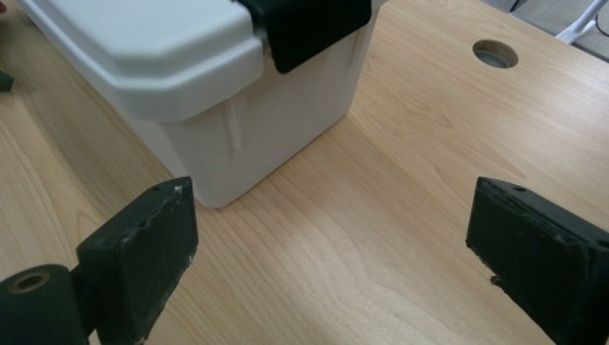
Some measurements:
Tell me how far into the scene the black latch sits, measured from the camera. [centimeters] 13.8 cm
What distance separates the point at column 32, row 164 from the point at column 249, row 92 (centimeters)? 20.9 cm
